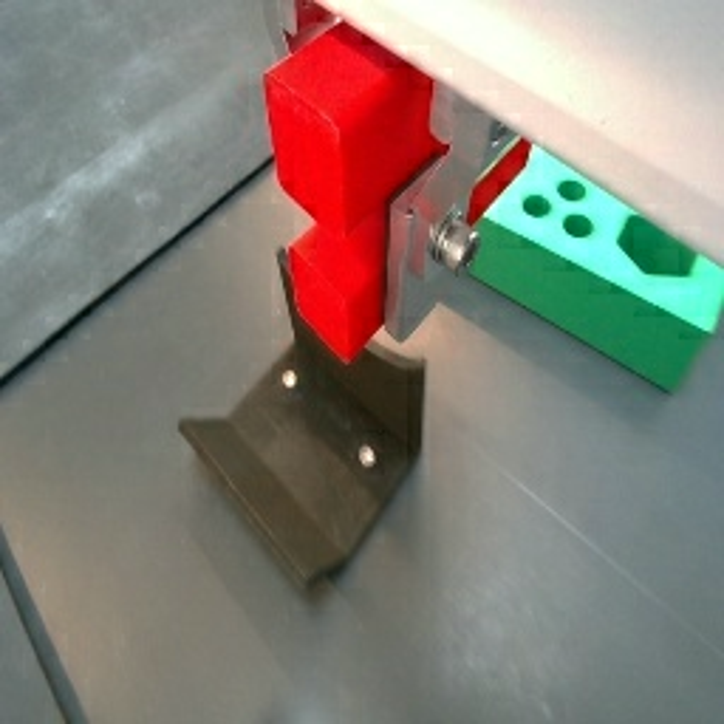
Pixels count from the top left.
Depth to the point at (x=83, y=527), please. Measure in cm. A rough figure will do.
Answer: 30cm
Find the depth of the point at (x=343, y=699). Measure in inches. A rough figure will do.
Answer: 9in
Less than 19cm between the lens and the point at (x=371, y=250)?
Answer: Yep
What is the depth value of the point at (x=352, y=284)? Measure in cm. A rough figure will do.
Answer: 12cm
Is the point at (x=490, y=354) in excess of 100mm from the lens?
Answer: Yep
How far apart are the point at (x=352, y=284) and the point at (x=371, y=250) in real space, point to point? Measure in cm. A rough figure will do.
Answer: 1cm
